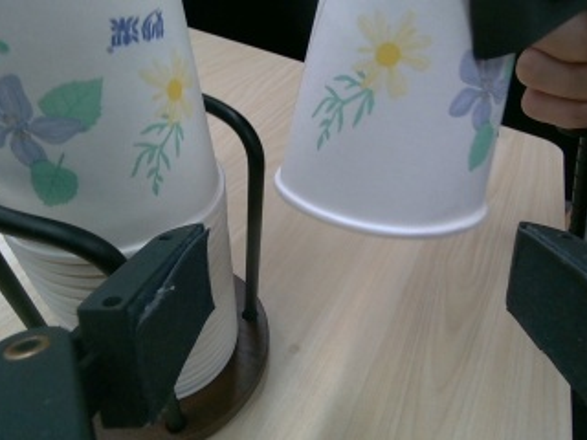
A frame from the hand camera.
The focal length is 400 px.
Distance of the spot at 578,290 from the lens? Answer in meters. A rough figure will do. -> 0.07m
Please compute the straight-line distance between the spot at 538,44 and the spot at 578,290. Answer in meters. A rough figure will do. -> 0.14m
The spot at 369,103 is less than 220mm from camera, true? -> yep
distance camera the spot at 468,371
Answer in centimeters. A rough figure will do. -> 22cm
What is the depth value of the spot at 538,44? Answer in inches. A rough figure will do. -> 6in
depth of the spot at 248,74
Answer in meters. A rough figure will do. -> 0.51m
